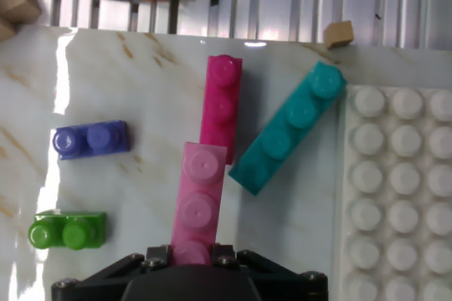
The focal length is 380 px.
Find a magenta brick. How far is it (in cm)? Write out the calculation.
Position in the image: (221, 99)
Edge pixels: (203, 107), (237, 110)
Apparent size = sqrt((237 - 203)**2 + (110 - 107)**2) = 34 px
Physical size ~ 2.8 cm
Distance = focal length * physical size / apparent size = 380 * 2.8 / 34 = 31.3 cm
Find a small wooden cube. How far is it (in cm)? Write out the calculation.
Position in the image: (337, 33)
Edge pixels: (335, 22), (340, 46)
Apparent size = sqrt((340 - 335)**2 + (46 - 22)**2) = 25 px
Physical size ~ 2.2 cm
Distance = focal length * physical size / apparent size = 380 * 2.2 / 25 = 33.4 cm
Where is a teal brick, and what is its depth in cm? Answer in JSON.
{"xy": [287, 125], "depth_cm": 31.9}
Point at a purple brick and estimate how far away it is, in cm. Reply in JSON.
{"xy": [90, 140], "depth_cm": 33.8}
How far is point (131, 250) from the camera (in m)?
0.371
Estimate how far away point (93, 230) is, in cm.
34.7
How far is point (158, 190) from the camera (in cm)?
37.1
